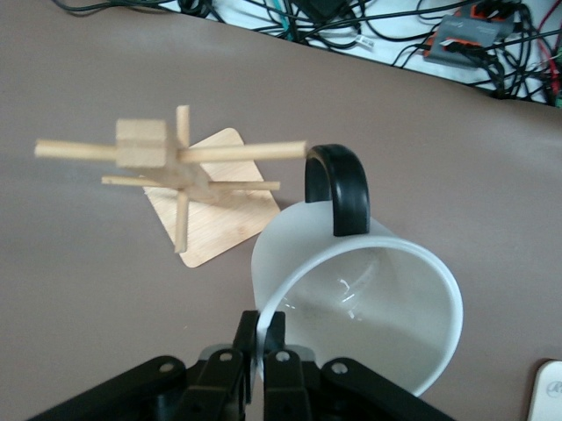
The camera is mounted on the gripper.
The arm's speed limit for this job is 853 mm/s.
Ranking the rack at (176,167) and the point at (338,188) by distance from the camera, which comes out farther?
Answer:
rack
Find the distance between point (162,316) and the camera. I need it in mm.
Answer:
502
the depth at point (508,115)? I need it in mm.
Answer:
568
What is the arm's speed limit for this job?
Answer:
853 mm/s
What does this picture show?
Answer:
A black robotic gripper is at the rim of a white mug beside a wooden peg stand on a brownish-grey surface, with cables in the background.
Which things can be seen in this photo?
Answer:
A white mug with a black handle, a wooden peg stand, a black gripper, a tangle of cables and part of a white object at the right edge.
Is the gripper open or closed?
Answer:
It is nearly closed, with its fingers at the mug's rim.
